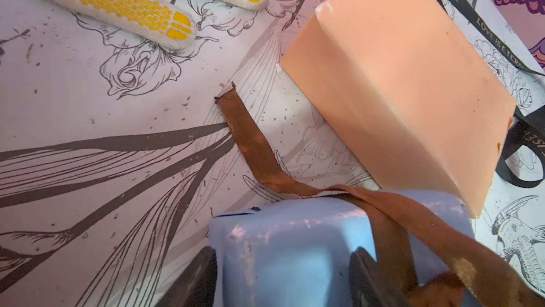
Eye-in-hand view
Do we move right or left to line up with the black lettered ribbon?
right
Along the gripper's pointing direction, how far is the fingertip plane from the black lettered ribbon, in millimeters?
194 mm
